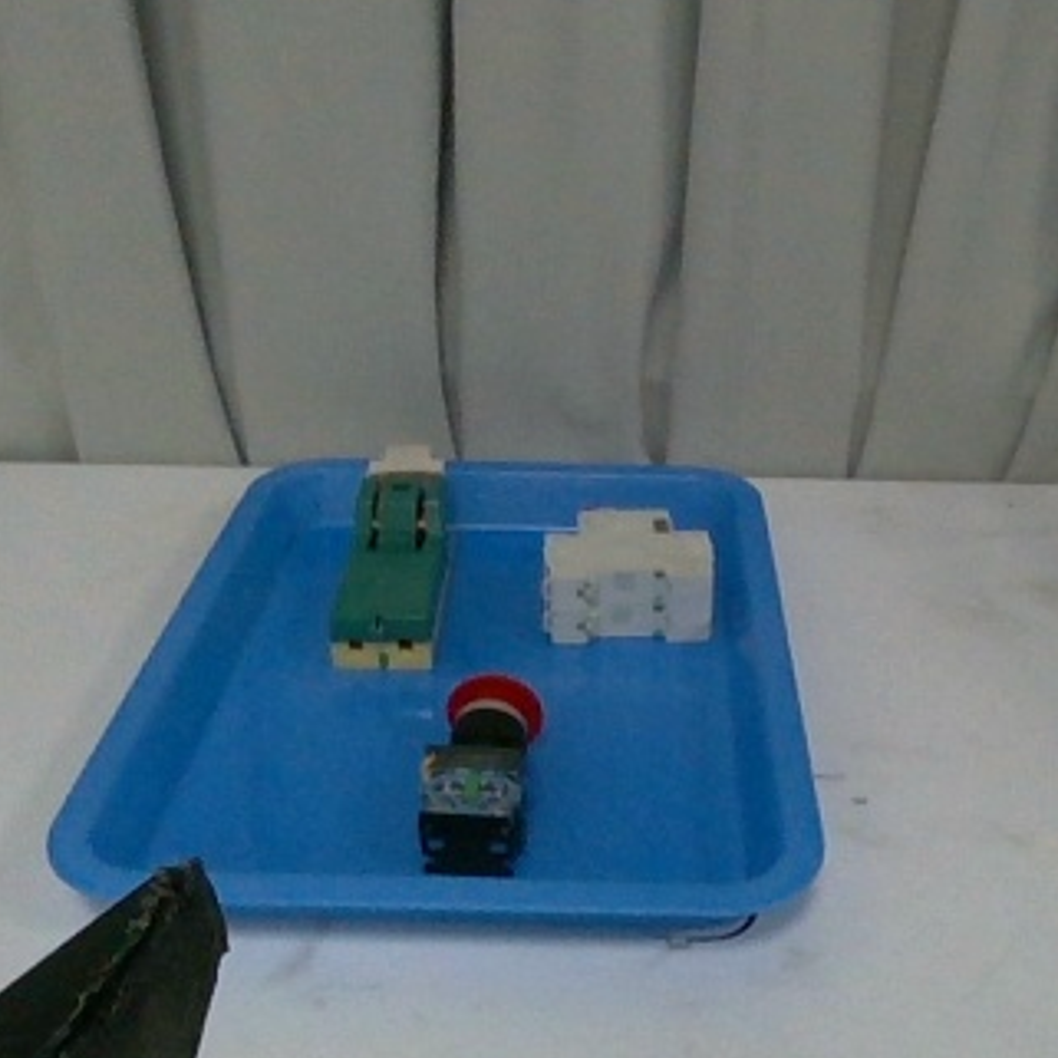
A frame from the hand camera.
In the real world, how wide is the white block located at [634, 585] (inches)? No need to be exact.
3
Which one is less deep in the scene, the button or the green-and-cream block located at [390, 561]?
button
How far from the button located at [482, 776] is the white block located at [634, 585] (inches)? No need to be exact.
6
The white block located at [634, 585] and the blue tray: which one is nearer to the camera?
blue tray
